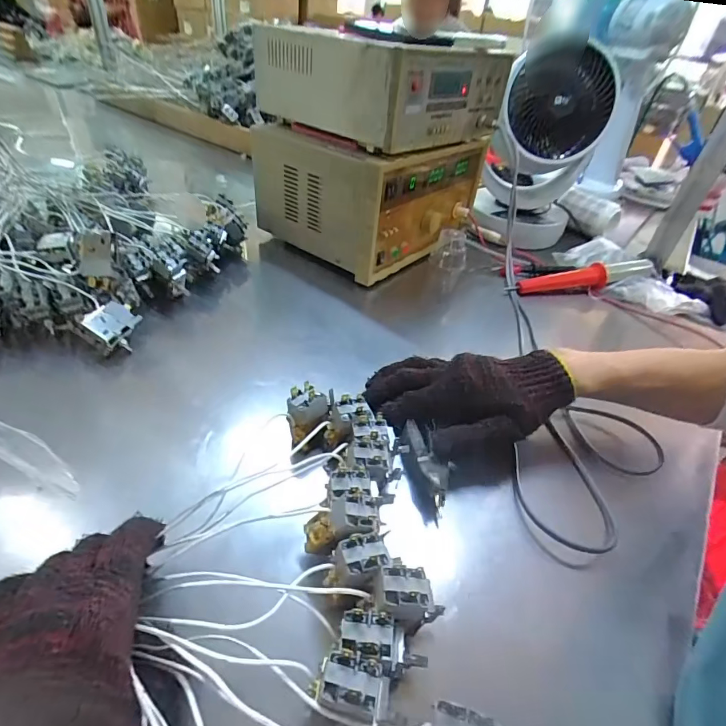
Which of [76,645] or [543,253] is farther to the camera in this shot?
[543,253]

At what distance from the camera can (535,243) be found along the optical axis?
81.6cm

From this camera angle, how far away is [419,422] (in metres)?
0.387

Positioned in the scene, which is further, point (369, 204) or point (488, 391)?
point (369, 204)

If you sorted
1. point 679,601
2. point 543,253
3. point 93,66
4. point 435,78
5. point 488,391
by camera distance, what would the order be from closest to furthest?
point 488,391 < point 679,601 < point 435,78 < point 543,253 < point 93,66

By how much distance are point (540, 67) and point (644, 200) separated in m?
0.585

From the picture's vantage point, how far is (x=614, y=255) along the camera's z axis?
735 millimetres

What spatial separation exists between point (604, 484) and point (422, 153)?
0.478m

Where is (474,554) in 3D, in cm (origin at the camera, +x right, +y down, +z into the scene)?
(13.0, 22.3, 48.7)

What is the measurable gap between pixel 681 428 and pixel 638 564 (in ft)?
0.492

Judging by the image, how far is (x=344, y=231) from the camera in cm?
61.6

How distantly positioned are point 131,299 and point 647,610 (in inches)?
26.50

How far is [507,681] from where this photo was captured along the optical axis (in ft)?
1.421

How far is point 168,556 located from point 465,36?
709 mm

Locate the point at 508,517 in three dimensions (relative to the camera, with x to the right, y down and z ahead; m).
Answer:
(0.170, 0.180, 0.488)

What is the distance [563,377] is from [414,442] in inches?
5.74

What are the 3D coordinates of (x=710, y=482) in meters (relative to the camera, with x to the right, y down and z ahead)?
(0.350, 0.121, 0.421)

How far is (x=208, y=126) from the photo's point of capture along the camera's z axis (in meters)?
1.155

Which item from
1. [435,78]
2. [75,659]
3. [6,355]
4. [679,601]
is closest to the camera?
[75,659]

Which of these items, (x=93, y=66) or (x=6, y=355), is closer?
(x=6, y=355)

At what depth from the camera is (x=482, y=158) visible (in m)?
0.759

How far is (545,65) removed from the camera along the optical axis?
0.727 meters

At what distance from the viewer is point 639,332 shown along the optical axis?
787 millimetres
